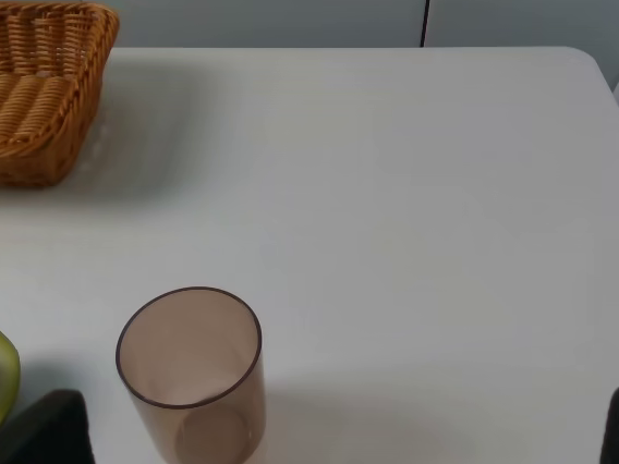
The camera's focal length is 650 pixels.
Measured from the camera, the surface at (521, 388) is 41.1 cm away.
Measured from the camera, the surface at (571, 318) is 44.6 cm away.
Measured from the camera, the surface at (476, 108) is 60.6 cm away.
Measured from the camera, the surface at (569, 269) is 47.5 cm away.
